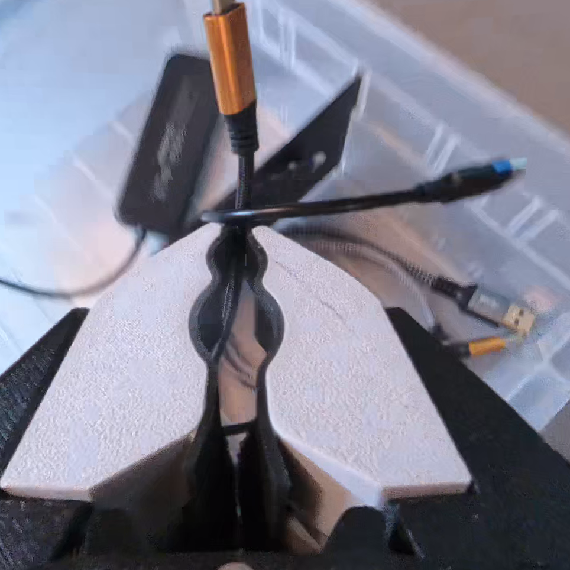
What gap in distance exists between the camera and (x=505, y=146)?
0.181 m

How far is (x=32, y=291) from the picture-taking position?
0.261 metres

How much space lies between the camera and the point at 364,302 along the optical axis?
0.099 meters

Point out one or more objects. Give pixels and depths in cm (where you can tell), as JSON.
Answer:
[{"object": "clear plastic bin", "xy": [349, 42]}, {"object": "black USB hub", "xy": [168, 150], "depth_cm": 26.8}, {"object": "black divider", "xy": [312, 141], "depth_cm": 21.8}, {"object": "blue-tipped plug", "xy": [466, 187], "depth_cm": 14.6}]

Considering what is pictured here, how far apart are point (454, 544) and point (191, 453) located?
0.116 ft

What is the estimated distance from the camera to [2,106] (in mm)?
237

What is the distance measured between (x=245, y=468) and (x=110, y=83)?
0.760ft

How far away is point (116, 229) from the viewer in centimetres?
27.3

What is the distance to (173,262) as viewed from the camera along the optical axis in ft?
0.349

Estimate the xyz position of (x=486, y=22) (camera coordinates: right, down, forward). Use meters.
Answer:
(0.122, -0.162, 0.300)

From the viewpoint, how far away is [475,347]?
23.5 cm

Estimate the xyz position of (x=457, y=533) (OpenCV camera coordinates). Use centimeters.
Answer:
(2.1, 3.0, 6.2)

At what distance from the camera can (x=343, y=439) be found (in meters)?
0.072
